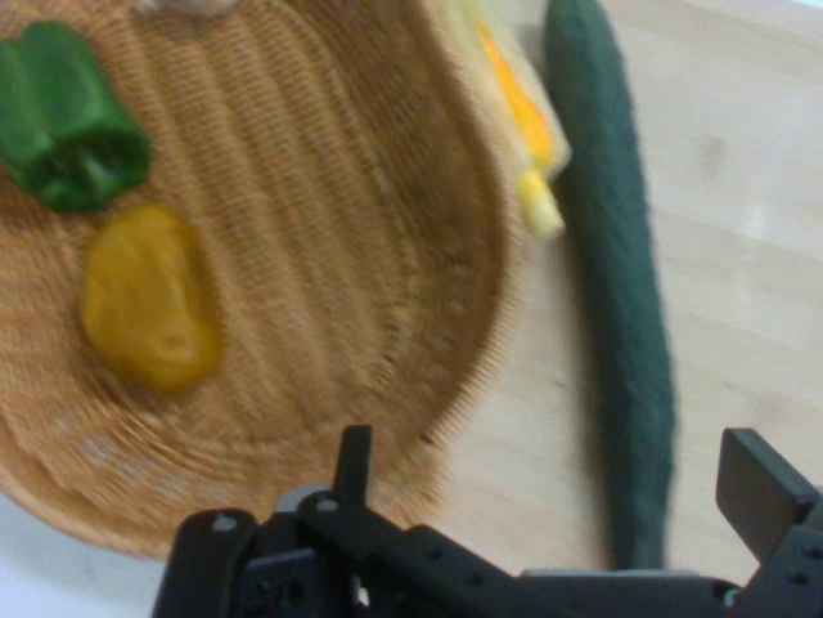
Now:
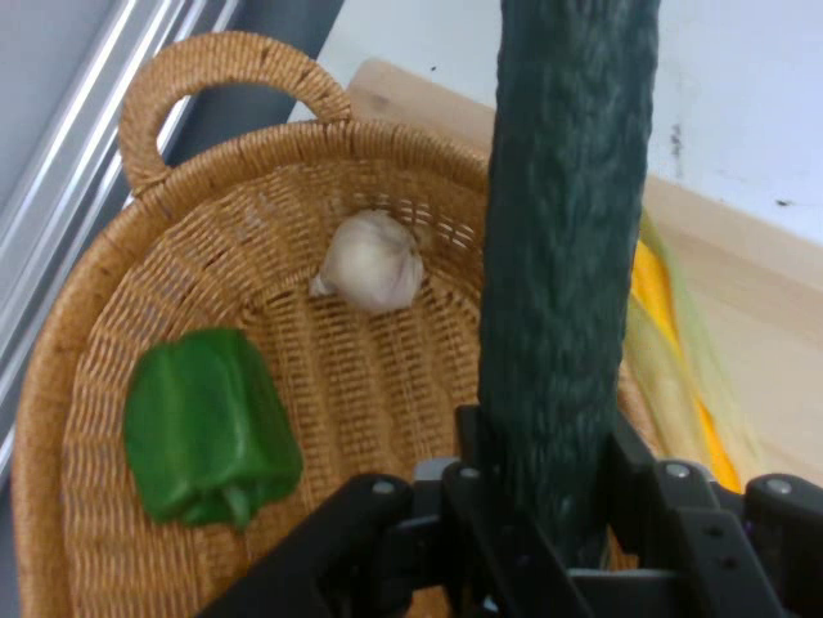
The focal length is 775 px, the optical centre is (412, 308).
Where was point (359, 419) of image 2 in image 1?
[200, 114]
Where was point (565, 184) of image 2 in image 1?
out of view
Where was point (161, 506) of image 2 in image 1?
[23, 156]
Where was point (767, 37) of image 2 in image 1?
out of view
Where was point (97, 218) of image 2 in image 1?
out of view
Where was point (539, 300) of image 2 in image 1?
out of view
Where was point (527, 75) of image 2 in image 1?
out of view
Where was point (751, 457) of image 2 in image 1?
[522, 61]
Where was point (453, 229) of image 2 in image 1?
out of view
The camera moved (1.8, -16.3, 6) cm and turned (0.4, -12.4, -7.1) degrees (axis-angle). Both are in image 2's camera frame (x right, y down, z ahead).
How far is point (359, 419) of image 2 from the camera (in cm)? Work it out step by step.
Same point in image 1: (200, 114)
Lens distortion: small
With the camera's turn undone = (200, 114) rotated by (-0.4, 12.4, 7.1) degrees = (397, 112)
Parallax in y = 112 - 419 = -307 px
Pixels from centre = 112 - 308 = -196 px
Depth = (focal length · move down - pixels from centre · move ahead) / parallax = (775 · (-16.3) - (-196) · 6) / (-307) = (-12632.5 - (-1176)) / (-307) = -11456.5 / (-307) = 37.3 cm
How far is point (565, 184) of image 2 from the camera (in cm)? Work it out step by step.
Same point in image 1: out of view, so can't triangulate
Depth by eye ≈ 13.7 cm
